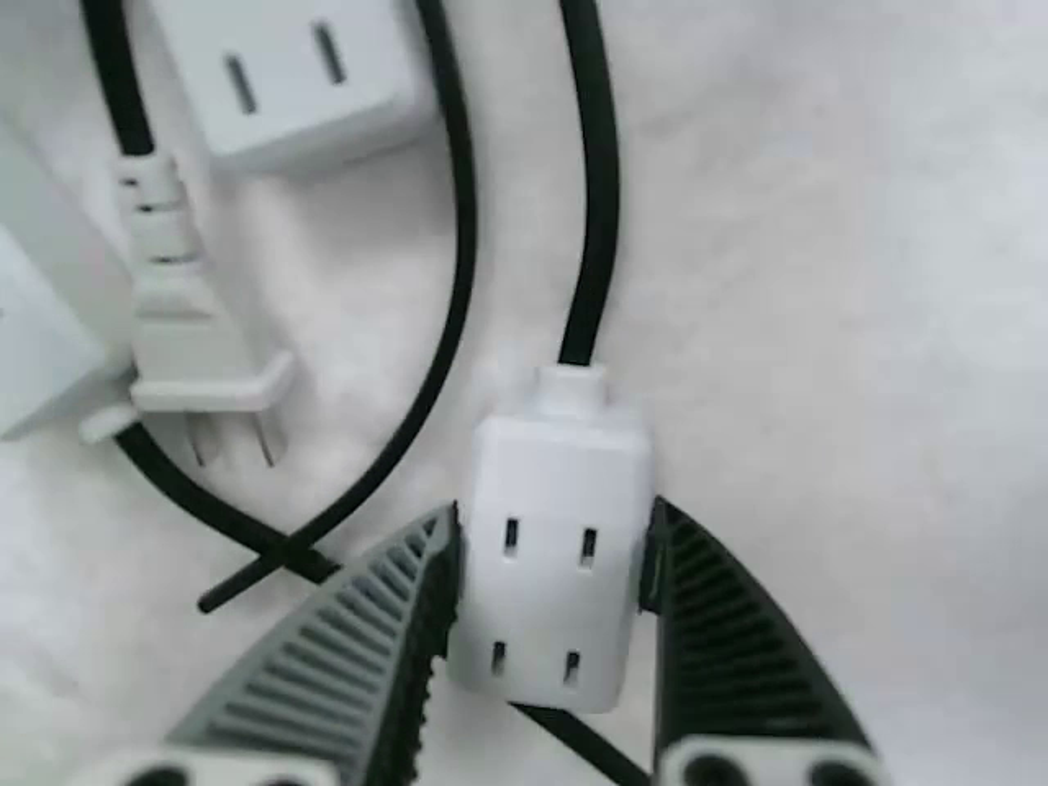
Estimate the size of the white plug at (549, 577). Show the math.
Actual size ≈ 5.2 cm
Opposite edges: (532, 703), (578, 369)
Size in pixels = √((578 - 532)² + (703 - 369)²) = 337 px
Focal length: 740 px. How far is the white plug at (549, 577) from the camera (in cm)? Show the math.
Depth = focal length · actual size / size in pixels = 740 · 5.2 / 337 = 11.4 cm
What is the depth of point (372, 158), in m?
0.116
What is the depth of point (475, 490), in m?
0.111
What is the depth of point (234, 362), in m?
0.115
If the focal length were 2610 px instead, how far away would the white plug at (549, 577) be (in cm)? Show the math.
Depth = focal length · actual size / size in pixels = 2610 · 5.2 / 337 = 40.3 cm
